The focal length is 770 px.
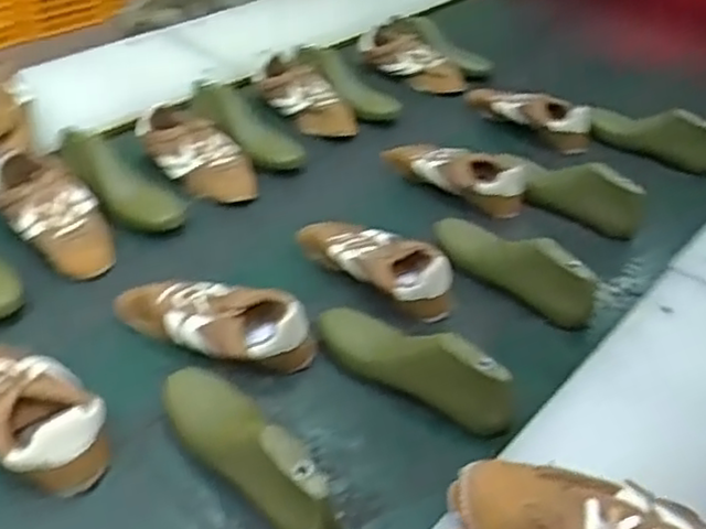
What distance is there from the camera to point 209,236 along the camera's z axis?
3.640 ft

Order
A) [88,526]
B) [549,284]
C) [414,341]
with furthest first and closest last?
[549,284] > [414,341] > [88,526]

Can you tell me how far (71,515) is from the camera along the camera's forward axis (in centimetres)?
73.7

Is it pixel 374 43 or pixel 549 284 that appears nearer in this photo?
pixel 549 284

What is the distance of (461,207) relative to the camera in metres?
1.261

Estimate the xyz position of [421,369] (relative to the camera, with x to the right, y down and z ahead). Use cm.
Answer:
(7.5, 11.4, 83.8)

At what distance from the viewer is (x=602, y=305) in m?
1.073

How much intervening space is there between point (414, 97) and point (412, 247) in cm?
60.3

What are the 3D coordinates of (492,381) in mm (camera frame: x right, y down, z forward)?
(145, 122, 807)

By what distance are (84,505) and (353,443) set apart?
0.277 metres

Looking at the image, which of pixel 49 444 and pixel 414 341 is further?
pixel 414 341

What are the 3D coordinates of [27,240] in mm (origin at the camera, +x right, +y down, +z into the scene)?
(-441, -32, 1046)

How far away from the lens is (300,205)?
122.5 cm

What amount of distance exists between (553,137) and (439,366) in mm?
765

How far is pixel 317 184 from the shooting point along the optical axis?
1.282 metres

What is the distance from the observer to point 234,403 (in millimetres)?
770

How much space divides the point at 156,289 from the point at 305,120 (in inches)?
22.45

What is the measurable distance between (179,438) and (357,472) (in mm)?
188

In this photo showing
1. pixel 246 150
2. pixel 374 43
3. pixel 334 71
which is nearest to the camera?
pixel 246 150

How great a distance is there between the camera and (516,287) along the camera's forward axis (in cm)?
106.0

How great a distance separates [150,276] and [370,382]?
13.64 inches

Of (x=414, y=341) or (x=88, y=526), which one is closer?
(x=88, y=526)

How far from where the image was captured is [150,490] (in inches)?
30.12
